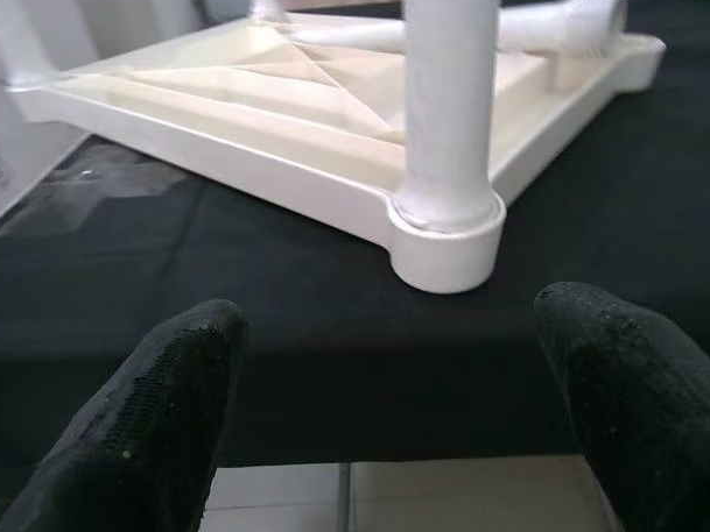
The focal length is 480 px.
Query: camera to point (93, 243) distance pls
Answer in centimeters. Number only.
Result: 28.7
Query: For this image, determine the depth of point (377, 360). Answer in centimeters. Number only.
Result: 22.3
Query: I need the actual distance from point (150, 350) to point (433, 78), not the on-screen one. Answer in centimeters. Number only.
Result: 14.3
Query: For point (433, 78) and point (150, 350), how much farther from the camera is the first, in centimeters? Number only.
Result: 10.0
Query: i need the depth for point (585, 291)
Answer in centimeters. Number only.
Result: 9.0
Query: Under 13cm from the camera, point (198, 314)? True or false?
Result: True
